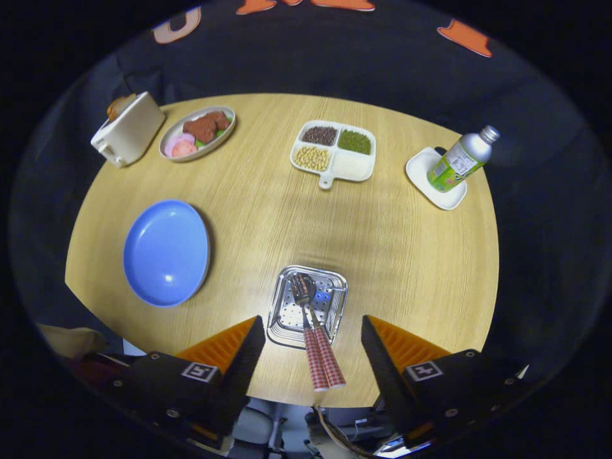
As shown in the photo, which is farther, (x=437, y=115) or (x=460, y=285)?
(x=437, y=115)

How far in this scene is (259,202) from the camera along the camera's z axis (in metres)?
0.341

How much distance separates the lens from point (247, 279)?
0.293m

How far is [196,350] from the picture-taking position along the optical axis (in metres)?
0.086

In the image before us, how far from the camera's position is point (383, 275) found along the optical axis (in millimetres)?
293

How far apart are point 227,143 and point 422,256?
0.456 meters

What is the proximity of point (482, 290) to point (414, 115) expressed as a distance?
581 millimetres

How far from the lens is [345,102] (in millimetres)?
440

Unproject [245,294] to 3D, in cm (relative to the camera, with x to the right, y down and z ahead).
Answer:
(-9.0, 10.9, 28.5)

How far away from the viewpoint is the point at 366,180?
35.3cm

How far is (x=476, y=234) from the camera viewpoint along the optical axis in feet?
1.029

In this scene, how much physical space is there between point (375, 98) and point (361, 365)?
2.380 feet

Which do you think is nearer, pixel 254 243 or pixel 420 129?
pixel 254 243

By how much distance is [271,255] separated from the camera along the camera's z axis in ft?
1.006

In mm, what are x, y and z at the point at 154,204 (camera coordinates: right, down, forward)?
(-276, -56, 305)

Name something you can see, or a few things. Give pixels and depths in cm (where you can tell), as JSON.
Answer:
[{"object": "bottle", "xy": [463, 159], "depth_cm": 23.0}, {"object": "blue plate", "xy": [166, 252], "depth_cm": 30.5}, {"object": "small white dish", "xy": [422, 185], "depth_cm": 33.9}, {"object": "toaster", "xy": [129, 129]}, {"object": "fork", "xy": [302, 299], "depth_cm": 25.0}, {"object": "metal cutlery holder", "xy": [331, 315], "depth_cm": 26.9}]

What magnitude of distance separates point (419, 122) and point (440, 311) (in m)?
0.505

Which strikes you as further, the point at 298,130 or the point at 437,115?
the point at 437,115
